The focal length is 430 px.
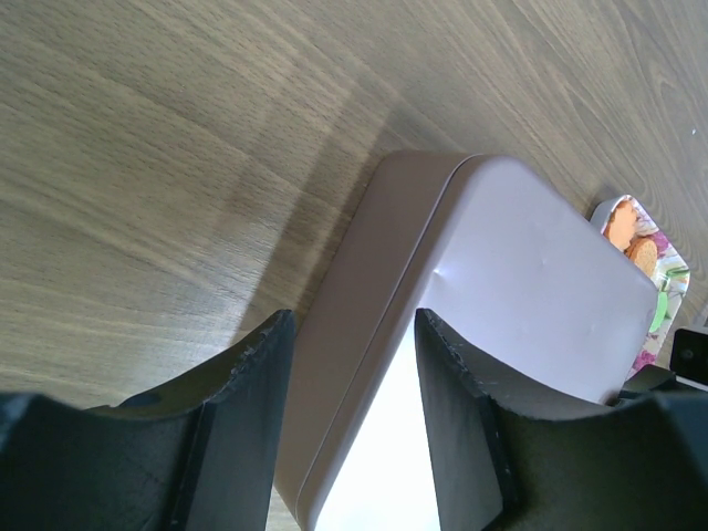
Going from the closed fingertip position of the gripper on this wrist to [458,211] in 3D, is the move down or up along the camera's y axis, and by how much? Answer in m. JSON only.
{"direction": "up", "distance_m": 0.040}

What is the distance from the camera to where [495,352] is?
0.192 metres

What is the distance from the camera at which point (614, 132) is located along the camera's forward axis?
0.333 meters

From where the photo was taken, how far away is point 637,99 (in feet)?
1.116

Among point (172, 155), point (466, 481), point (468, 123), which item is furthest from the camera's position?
point (468, 123)

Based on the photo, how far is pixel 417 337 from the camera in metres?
0.150

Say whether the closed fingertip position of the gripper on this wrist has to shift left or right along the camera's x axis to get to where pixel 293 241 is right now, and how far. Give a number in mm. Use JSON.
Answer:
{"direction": "left", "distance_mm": 28}

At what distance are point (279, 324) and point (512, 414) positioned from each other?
3.19 inches

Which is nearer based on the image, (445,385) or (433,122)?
(445,385)

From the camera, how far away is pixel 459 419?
0.089 m

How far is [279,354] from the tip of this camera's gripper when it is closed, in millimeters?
32

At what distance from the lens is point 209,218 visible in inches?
7.08

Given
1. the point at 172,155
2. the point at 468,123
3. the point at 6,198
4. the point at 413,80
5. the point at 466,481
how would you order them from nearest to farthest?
the point at 466,481 < the point at 6,198 < the point at 172,155 < the point at 413,80 < the point at 468,123

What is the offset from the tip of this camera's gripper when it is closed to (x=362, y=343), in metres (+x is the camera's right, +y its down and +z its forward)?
(0.004, 0.013, 0.030)

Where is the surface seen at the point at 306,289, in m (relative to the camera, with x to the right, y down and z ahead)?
(-0.025, 0.010, 0.215)

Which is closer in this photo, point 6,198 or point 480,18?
point 6,198

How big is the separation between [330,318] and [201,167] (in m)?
0.086

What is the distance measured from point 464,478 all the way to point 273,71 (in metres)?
0.166

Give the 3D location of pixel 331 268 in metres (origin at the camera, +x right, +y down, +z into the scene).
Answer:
(-0.013, 0.000, 0.217)

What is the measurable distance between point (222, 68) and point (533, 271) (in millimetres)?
156

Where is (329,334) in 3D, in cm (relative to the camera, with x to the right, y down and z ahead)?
(-1.3, 3.0, 19.8)

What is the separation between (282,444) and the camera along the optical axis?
0.193m

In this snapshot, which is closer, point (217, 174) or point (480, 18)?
point (217, 174)

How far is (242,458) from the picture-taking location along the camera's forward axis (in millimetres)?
88

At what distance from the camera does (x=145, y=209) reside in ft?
0.543

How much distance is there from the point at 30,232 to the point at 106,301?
35mm

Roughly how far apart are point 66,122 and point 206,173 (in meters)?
0.049
